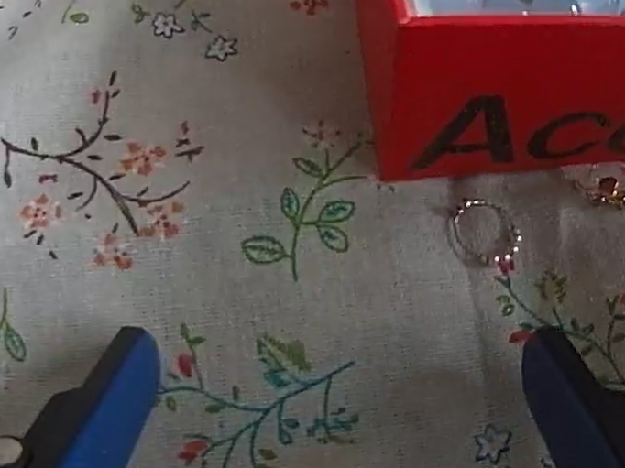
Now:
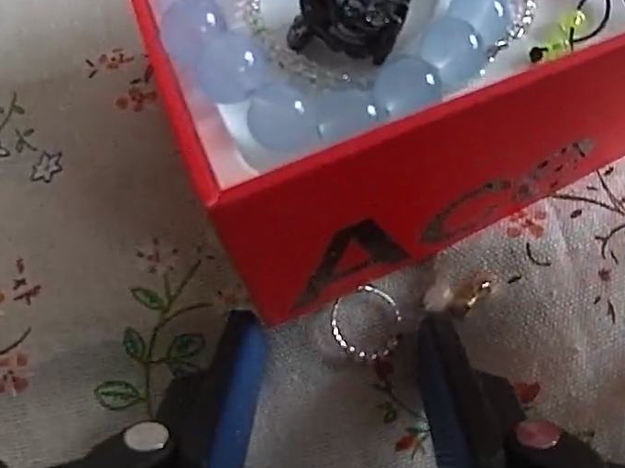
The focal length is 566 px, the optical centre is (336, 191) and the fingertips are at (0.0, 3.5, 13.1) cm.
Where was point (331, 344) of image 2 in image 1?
[464, 239]
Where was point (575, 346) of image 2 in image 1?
out of view
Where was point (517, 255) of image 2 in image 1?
out of view
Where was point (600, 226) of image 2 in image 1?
out of view
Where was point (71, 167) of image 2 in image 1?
[245, 52]
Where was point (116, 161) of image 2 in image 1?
[289, 53]
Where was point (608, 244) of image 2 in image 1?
out of view
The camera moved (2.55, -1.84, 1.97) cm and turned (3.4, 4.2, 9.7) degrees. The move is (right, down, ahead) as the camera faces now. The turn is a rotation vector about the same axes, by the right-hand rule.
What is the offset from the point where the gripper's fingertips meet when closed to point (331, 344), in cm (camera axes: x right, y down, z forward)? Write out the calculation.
In image 1: (464, 239)
Lens distortion: small
With the camera's turn undone = (464, 239) rotated by (-3.4, -4.2, -9.7) degrees = (431, 253)
Shift in x = 431 - 331 = 100 px
Pixels from centre = 431 - 336 = 95 px
Depth = (focal length * move right - pixels from centre * move ahead) / shift = (566 * 2.55 - 95 * 1.97) / 100 = (1443.3 - 187.15) / 100 = 1256.15 / 100 = 12.6 cm
Right of the camera = (x - centre x) * depth / focal length = (331 - 336) * 12.6 / 566 = -0.1 cm
Down from the camera = (y - centre y) * depth / focal length = (344 - 191) * 12.6 / 566 = 3.4 cm
From the fingertips = (right, down, depth) - fingertips = (-0.1, 3.4, 12.6) - (0.0, 3.5, 13.1) = (-0.1, -0.1, -0.5) cm
Between the fingers? yes
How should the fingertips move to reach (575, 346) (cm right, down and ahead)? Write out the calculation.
In image 1: out of view, so can't triangulate
Depth by eye ≈ 11.2 cm
Right of the camera ≈ 5.2 cm
Down from the camera ≈ 3.4 cm
From the fingertips = (right, down, depth) - fingertips = (5.2, 3.4, 11.2) - (0.0, 3.5, 13.1) = (5.2, -0.1, -1.9) cm
Between the fingers? no
